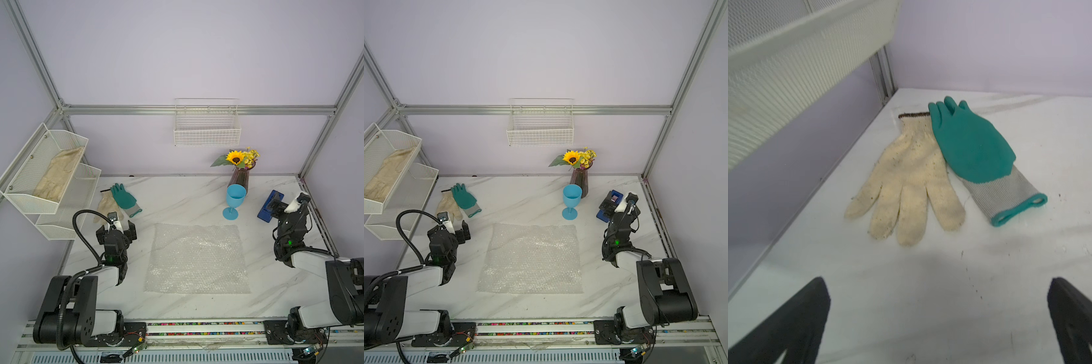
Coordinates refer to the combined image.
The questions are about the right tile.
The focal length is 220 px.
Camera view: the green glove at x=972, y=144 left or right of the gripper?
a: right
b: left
a
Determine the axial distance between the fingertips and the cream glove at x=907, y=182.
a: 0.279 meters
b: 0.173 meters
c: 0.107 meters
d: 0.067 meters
b
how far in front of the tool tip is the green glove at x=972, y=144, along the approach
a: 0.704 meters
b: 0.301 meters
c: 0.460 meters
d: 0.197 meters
d
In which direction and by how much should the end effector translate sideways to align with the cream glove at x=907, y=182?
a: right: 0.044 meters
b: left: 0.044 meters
b
